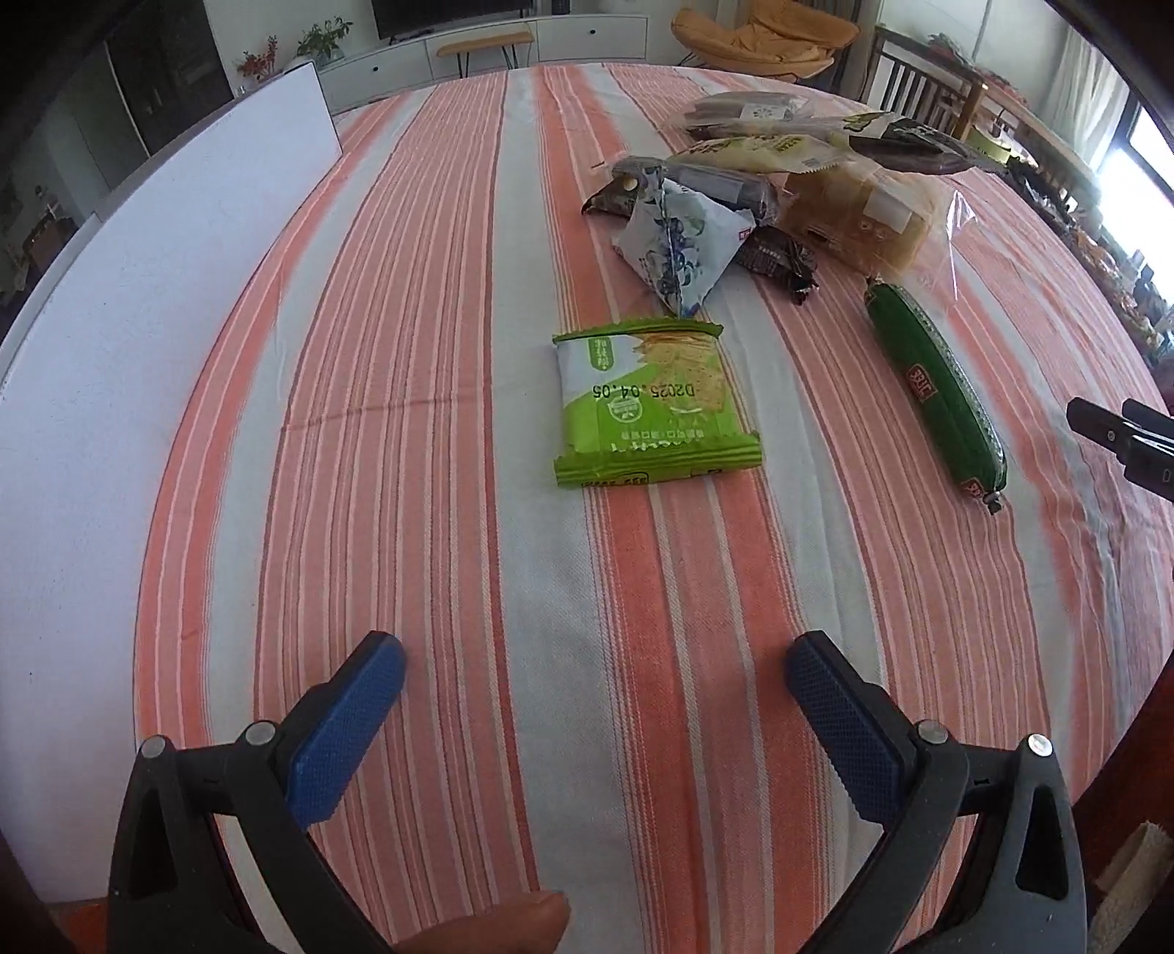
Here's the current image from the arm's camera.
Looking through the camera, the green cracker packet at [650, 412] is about 12.7 cm away.
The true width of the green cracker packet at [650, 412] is 5.1 cm.
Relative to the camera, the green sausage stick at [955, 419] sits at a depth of 12.1 cm.
